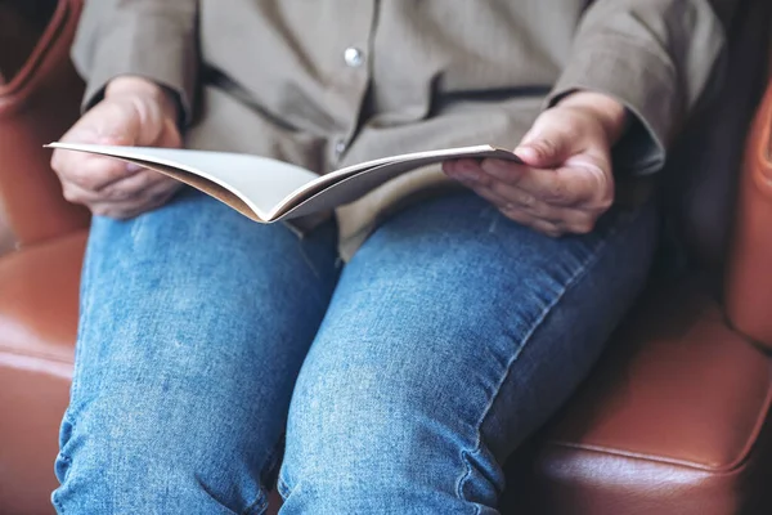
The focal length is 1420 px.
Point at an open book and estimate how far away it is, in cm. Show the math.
Location: (279, 178)
Opposite edges: (52, 147), (519, 159)
Span in the image = √((519 - 52)² + (159 - 147)²) = 467 px
Real span ≈ 33.2 cm
Depth = focal length · real span / span in the image = 1420 · 33.2 / 467 = 101.0 cm
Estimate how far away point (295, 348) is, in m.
1.113
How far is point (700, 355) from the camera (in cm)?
116.2
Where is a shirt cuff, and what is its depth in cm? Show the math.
Location: (633, 93)
Opposite edges: (592, 43), (664, 161)
Span in the image = √((664 - 592)² + (161 - 43)²) = 138 px
Real span ≈ 11.0 cm
Depth = focal length · real span / span in the image = 1420 · 11.0 / 138 = 113.2 cm
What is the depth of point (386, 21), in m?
1.172
